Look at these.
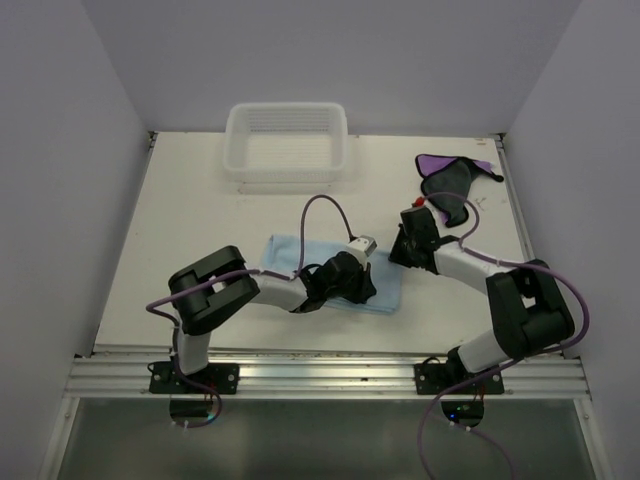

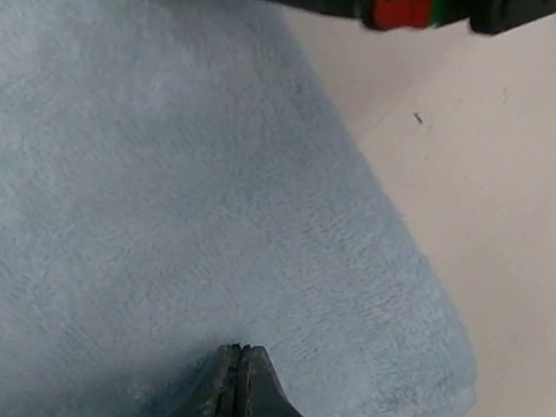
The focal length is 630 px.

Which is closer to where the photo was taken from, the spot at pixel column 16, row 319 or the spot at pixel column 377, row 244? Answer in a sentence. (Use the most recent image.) Checking the spot at pixel column 16, row 319 against the spot at pixel column 377, row 244, the one with less depth is the spot at pixel column 16, row 319.
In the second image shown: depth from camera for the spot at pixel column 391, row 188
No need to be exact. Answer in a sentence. The spot at pixel column 391, row 188 appears at a camera distance of 19 centimeters.
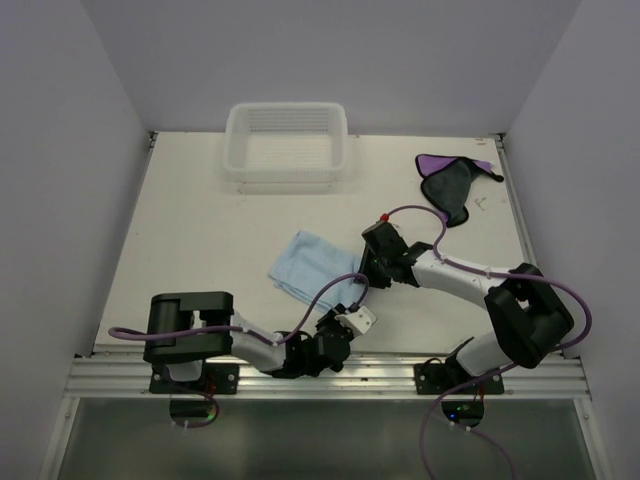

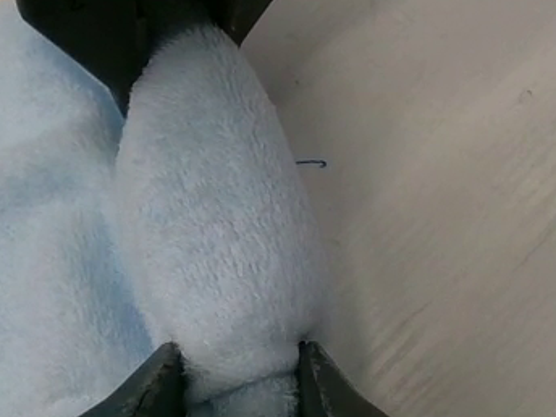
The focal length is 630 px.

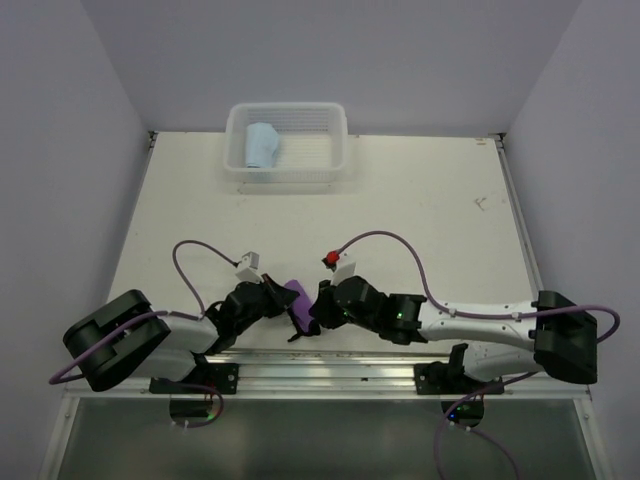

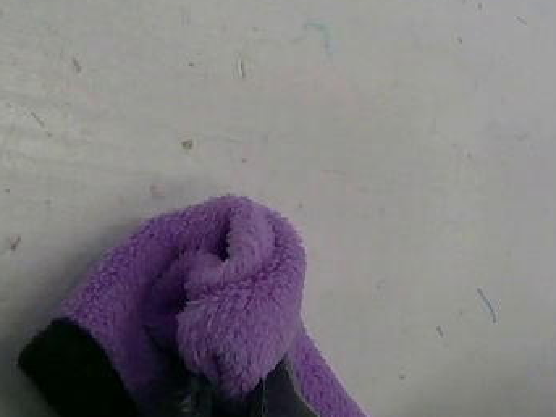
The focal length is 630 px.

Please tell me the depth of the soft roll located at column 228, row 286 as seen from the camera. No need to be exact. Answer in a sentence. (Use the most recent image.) Looking through the camera, the soft roll located at column 228, row 286 is about 12 centimeters away.
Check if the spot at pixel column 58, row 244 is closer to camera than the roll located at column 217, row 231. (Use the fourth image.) no
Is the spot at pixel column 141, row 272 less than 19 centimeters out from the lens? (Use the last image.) yes
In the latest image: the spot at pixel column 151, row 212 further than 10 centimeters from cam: yes
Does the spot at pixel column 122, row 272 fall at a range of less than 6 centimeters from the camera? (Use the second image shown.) no
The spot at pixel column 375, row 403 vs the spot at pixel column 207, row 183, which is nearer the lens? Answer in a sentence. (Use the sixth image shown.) Measured from the camera, the closer of the spot at pixel column 375, row 403 and the spot at pixel column 207, row 183 is the spot at pixel column 207, row 183.
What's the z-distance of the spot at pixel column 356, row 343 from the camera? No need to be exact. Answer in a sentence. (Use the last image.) As far as I can tell, the spot at pixel column 356, row 343 is 21 centimeters from the camera.
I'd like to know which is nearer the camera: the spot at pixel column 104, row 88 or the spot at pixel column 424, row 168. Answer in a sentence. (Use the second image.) For the spot at pixel column 104, row 88 versus the spot at pixel column 424, row 168, closer to the camera is the spot at pixel column 104, row 88.
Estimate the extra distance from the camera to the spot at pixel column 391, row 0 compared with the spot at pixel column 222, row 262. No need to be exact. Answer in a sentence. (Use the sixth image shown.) The offset in depth of the spot at pixel column 391, row 0 relative to the spot at pixel column 222, row 262 is 10 centimeters.
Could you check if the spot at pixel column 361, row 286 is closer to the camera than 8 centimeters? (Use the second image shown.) no
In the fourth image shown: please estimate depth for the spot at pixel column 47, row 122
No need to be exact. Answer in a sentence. The spot at pixel column 47, row 122 sits 21 centimeters from the camera.
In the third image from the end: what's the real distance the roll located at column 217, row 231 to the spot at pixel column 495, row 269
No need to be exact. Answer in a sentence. As the crow flies, the roll located at column 217, row 231 to the spot at pixel column 495, row 269 is 8 centimeters.
